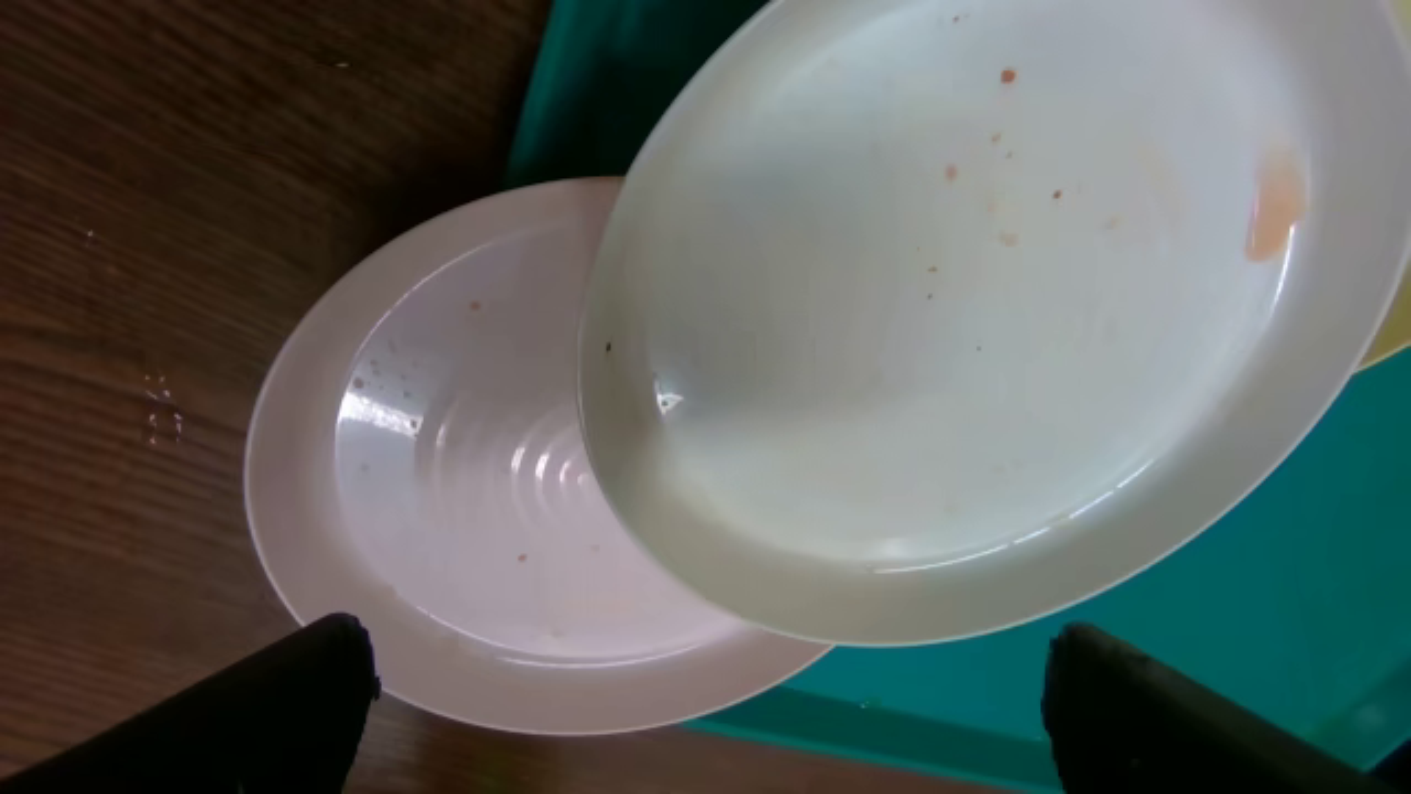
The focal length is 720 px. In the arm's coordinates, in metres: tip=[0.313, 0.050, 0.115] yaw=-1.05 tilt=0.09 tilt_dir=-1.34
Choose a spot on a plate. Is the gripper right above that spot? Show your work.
Plate: at (433, 526)
Going straight down, the gripper lands at: (676, 372)
Offset right in the image ~ -0.069 m
Offset up in the image ~ -0.052 m
Image right, in the arm's axes = (cos(yaw), sin(yaw)) = (cos(-1.05), sin(-1.05)) = (0.498, -0.867)
Image up, in the arm's axes = (-sin(yaw), cos(yaw)) = (0.867, 0.498)
Move = offset right * image right + offset up * image up = -0.069 * (0.498, -0.867) + (-0.052) * (0.867, 0.498) = (-0.079, 0.034) m
Goal = tip + move = (0.313, 0.050) + (-0.079, 0.034) = (0.234, 0.084) m
Length of the move = sqrt((-0.079)**2 + 0.034**2) = 0.086 m
Lined up (within 0.02 m)? 0.086 >= 0.02, so no
